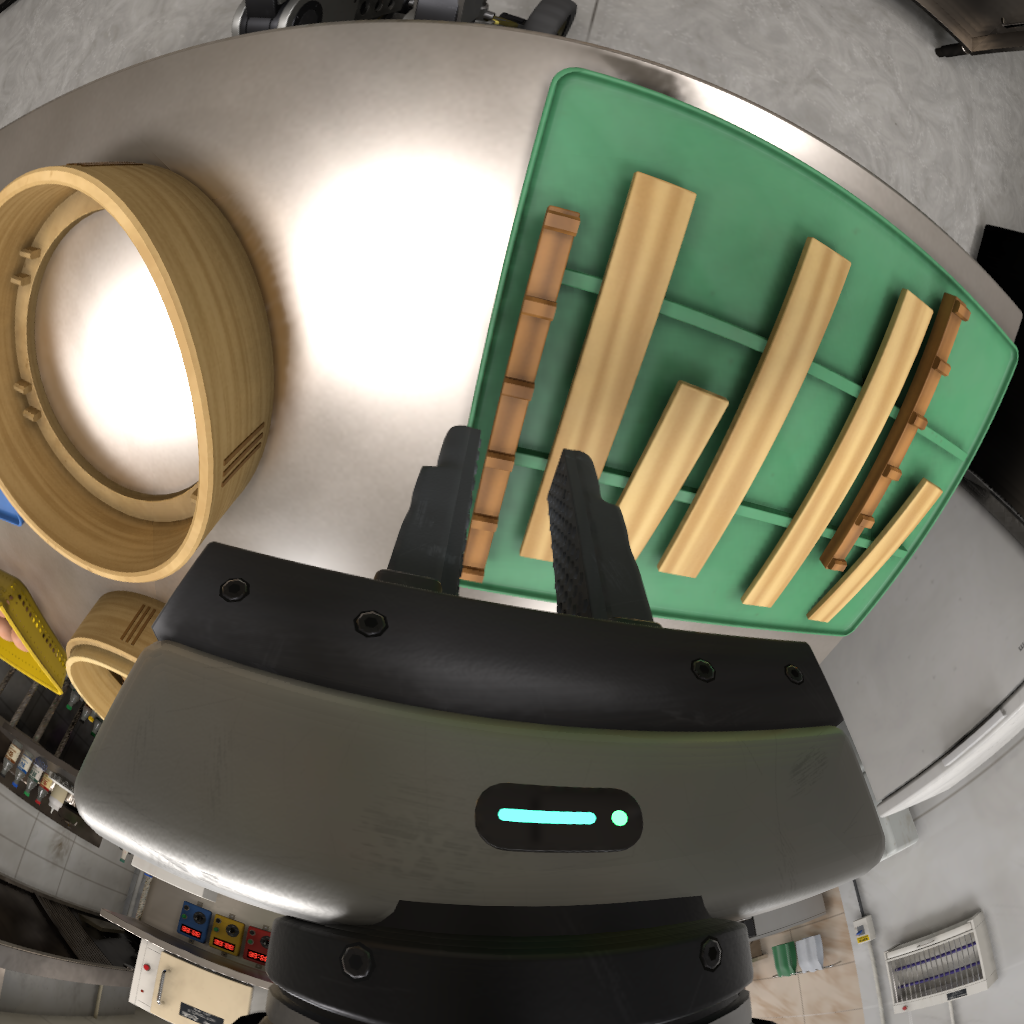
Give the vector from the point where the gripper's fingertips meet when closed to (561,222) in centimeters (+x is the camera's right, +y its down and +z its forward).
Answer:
(1.9, -10.4, 1.1)

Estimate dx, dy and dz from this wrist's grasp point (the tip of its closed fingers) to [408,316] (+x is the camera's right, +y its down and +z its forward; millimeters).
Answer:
(-54, -83, 62)

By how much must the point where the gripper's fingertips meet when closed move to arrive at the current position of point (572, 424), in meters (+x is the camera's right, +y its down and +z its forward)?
(0.030, -0.029, 0.077)

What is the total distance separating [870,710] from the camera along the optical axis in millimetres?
1132

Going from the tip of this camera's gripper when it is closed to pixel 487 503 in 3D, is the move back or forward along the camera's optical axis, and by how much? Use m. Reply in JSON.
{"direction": "forward", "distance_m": 0.098}

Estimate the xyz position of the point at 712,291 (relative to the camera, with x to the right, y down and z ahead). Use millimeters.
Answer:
(102, -112, 199)

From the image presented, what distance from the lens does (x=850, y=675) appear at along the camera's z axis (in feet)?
4.187

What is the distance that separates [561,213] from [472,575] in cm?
20.2

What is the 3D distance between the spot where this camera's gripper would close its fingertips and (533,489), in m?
0.117

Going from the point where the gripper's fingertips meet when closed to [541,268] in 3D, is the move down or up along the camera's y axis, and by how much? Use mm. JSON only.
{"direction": "up", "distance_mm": 90}

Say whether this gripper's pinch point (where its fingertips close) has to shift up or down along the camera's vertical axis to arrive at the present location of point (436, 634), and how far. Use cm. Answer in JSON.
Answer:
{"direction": "down", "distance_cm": 3.3}

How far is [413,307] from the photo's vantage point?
21.1 centimetres

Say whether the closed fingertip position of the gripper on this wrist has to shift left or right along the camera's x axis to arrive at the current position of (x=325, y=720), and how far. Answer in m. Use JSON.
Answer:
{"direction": "left", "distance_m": 0.022}

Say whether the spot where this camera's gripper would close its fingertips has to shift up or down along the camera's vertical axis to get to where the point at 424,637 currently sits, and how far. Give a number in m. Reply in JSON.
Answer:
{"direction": "down", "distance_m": 0.033}

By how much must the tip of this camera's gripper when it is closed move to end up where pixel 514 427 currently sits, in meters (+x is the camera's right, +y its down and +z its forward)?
(0.000, -0.026, 0.072)

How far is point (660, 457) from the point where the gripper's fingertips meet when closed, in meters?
0.116

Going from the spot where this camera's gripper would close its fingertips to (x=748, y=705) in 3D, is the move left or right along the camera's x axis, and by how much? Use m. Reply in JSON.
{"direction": "right", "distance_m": 0.036}

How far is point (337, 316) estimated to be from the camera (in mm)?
212
